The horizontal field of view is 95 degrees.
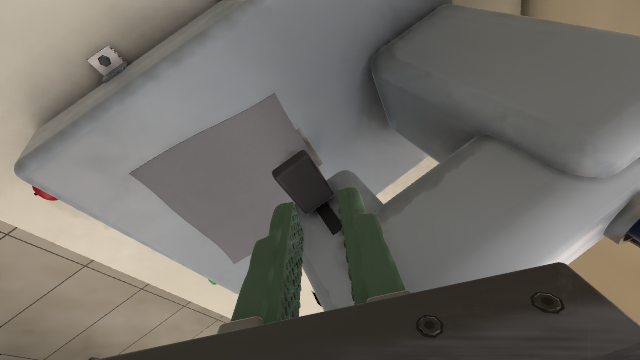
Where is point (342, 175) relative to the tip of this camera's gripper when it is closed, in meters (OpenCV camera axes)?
(0.018, -0.020, 0.085)

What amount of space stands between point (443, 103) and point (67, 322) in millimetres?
1890

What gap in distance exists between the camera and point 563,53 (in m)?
0.191

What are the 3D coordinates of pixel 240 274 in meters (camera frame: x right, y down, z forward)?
(-0.108, 0.128, 0.400)

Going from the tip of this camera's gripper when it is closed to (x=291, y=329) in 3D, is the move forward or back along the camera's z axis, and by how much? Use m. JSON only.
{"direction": "back", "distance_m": 0.091}

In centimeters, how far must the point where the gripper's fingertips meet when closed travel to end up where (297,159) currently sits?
5.2

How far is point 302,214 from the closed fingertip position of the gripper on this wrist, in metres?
0.079

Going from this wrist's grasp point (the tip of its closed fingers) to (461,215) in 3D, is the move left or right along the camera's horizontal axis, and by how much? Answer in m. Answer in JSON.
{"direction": "right", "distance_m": 0.082}

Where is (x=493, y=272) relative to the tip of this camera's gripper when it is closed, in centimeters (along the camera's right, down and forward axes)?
(9.0, 3.1, 0.1)

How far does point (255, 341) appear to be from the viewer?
0.061 meters

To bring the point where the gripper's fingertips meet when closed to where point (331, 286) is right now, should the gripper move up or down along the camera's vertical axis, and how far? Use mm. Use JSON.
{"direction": "down", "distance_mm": 49}

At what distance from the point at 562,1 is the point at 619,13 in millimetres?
70

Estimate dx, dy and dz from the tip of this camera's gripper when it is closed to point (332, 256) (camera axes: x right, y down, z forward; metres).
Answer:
(0.008, 0.034, 0.044)

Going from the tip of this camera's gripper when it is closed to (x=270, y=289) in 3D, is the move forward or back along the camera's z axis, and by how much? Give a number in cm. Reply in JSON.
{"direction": "back", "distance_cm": 5.8}

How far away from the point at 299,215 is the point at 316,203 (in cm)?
1.9

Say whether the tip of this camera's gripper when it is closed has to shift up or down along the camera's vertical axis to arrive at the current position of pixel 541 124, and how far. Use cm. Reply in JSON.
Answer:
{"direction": "up", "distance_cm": 4.8}

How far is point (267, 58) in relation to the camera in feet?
0.843

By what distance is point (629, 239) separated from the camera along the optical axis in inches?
7.02

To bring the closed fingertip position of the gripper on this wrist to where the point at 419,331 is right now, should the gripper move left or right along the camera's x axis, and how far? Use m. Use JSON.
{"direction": "right", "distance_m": 0.018}

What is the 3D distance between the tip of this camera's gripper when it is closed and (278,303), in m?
0.068
